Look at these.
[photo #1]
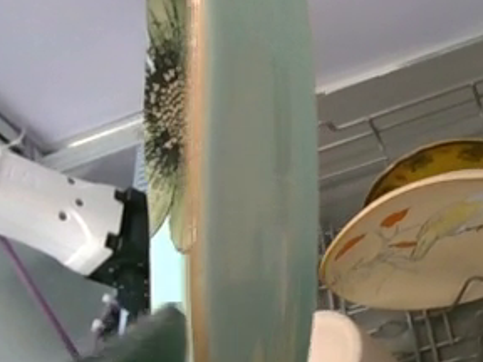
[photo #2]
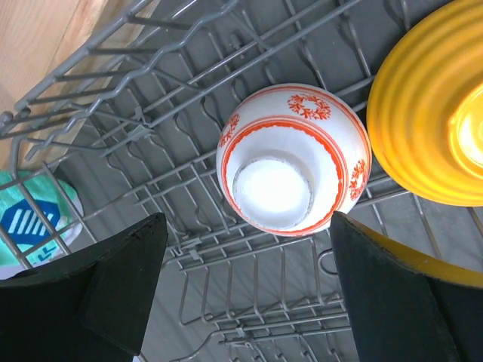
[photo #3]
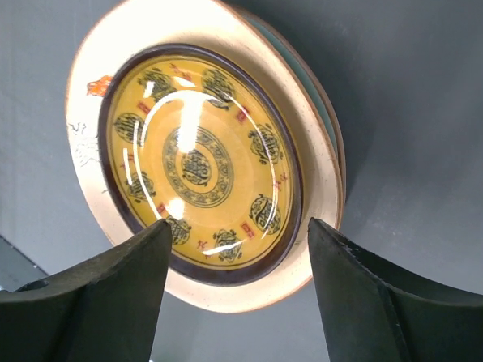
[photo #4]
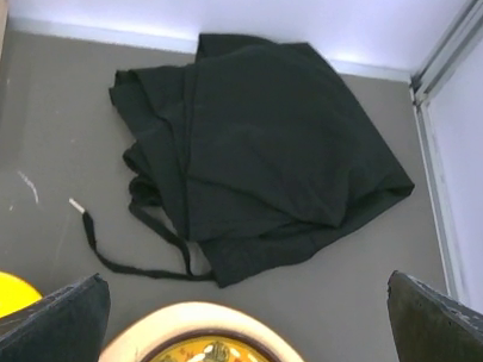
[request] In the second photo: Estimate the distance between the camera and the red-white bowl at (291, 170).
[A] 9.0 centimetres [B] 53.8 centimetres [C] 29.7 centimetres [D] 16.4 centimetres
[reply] D
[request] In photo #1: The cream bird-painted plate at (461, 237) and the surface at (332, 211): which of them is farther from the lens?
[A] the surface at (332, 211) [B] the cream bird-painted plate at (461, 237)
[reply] A
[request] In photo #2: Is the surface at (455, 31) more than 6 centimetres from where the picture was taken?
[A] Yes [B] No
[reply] A
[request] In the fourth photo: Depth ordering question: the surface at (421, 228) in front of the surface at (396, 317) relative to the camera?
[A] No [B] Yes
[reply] A
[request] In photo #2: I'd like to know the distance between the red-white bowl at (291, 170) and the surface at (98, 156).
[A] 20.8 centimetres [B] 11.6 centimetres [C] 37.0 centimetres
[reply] A
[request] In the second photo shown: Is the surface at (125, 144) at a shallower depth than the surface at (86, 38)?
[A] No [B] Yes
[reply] A
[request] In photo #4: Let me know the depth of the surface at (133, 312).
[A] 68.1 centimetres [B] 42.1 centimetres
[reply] B
